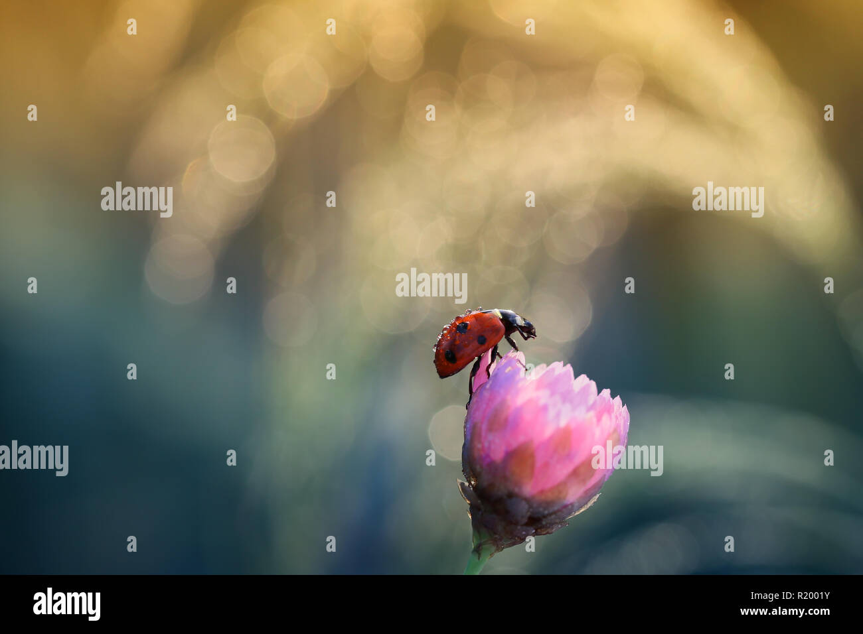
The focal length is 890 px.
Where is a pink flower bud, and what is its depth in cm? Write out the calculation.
Position in the image: (534, 449)
Opposite edges: (494, 548), (568, 366)
Span in pixels = √((568 − 494)² + (548 − 366)²) = 196 px
True span ≈ 1.2 cm
Depth = focal length × true span ÷ span in pixels = 890 × 1.2 ÷ 196 = 5.4 cm
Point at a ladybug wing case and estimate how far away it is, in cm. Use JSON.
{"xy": [466, 341], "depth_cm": 6.5}
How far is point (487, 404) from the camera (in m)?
0.06
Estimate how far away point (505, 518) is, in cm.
5.5
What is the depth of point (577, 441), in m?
0.05
